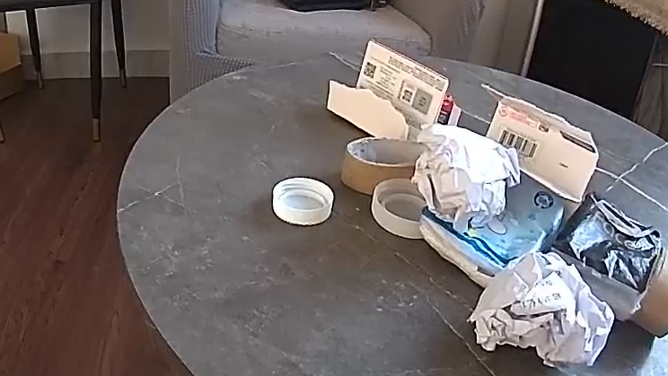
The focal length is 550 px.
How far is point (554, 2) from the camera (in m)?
1.39
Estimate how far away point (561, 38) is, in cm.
145.5
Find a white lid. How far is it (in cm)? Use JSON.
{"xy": [303, 203], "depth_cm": 28.8}
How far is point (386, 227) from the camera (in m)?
0.28
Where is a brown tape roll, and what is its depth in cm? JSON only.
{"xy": [667, 292], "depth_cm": 20.8}
